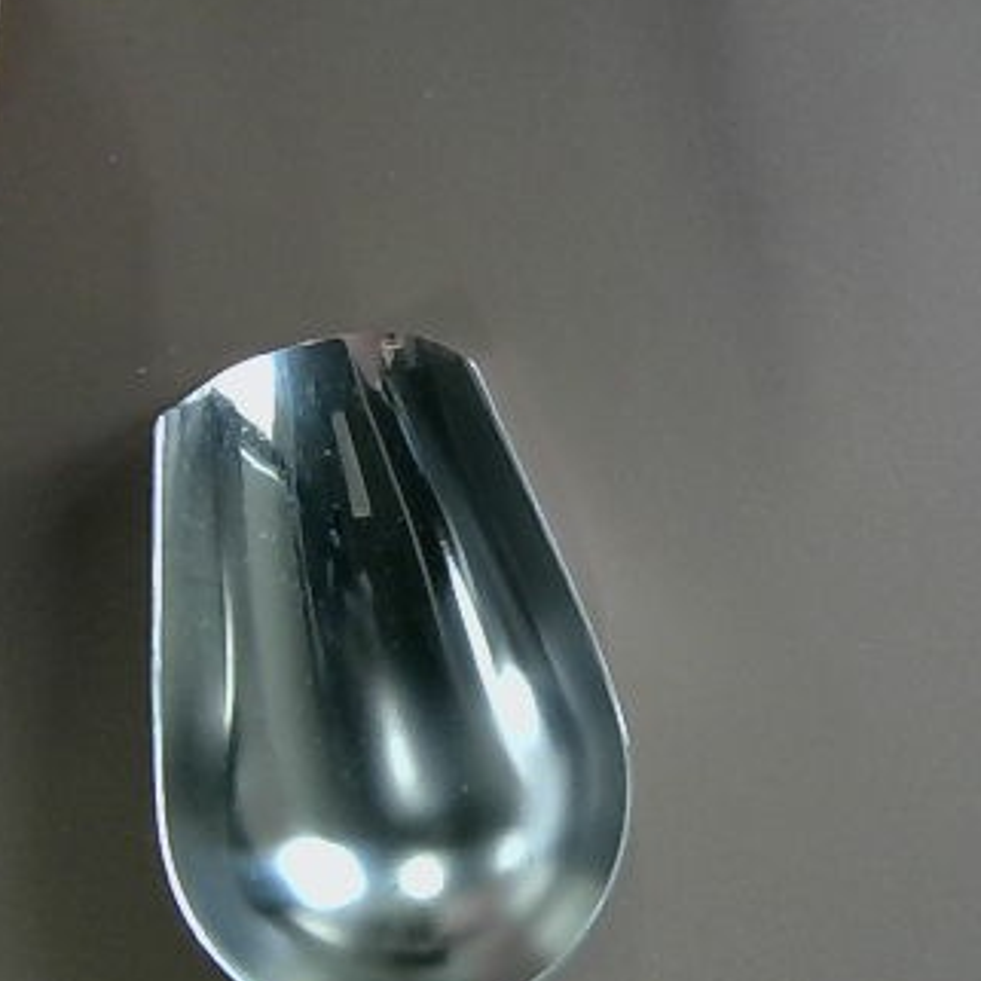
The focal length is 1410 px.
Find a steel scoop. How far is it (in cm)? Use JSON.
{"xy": [392, 744], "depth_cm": 30.8}
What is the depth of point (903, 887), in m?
0.343
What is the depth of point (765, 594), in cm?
33.5
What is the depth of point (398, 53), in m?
0.320
